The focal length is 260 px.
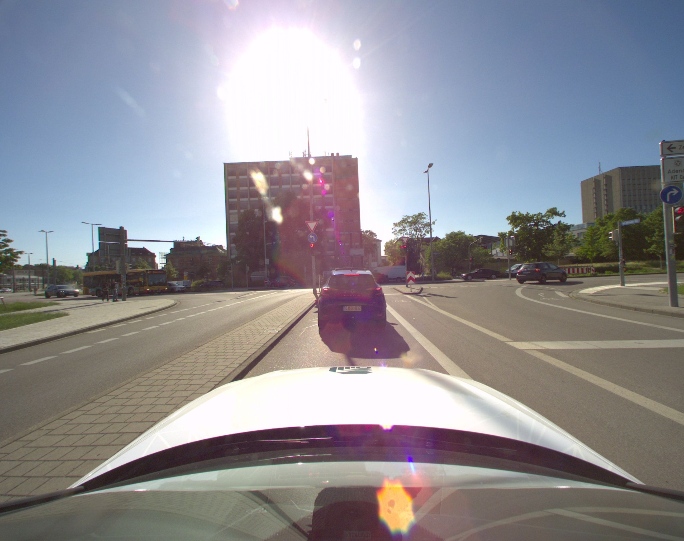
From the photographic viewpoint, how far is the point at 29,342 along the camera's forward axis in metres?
6.61

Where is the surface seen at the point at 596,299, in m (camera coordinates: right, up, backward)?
(10.14, -1.21, -10.39)

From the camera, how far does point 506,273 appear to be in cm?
3879

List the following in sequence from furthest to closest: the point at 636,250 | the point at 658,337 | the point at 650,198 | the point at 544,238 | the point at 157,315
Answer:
the point at 636,250 → the point at 544,238 → the point at 157,315 → the point at 650,198 → the point at 658,337

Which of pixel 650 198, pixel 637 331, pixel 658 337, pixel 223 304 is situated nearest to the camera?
pixel 658 337

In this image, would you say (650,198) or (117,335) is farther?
(650,198)

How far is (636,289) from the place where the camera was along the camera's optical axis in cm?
1227

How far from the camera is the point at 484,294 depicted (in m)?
13.8

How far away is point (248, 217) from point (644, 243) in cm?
7443

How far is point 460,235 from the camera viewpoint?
146ft

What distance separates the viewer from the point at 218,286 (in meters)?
42.1

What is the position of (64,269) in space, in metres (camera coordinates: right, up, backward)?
(-62.73, -0.11, -56.80)

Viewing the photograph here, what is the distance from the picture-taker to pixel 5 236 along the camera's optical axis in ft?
55.0

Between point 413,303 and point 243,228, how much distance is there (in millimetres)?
49828

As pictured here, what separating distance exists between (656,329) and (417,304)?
21.6 feet

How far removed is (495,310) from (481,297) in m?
4.04

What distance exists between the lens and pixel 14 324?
9.78m

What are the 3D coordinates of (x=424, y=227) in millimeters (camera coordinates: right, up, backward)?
(20595, 10878, -67656)

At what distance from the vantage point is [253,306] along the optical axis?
12.1m

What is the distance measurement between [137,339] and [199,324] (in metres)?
1.78

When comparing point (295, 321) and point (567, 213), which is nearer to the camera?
point (295, 321)

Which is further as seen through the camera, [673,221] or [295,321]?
[673,221]

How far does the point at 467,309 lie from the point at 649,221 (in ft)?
244
